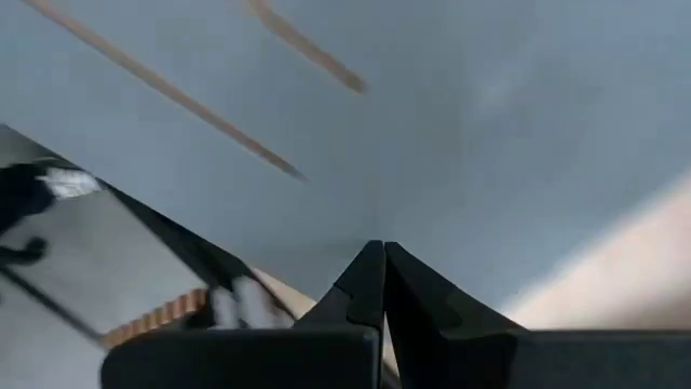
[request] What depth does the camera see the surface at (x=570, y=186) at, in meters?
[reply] 0.105
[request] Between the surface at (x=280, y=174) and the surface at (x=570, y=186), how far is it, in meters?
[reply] 0.089
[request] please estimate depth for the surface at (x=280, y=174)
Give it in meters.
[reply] 0.110
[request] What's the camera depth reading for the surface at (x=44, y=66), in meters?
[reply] 0.099
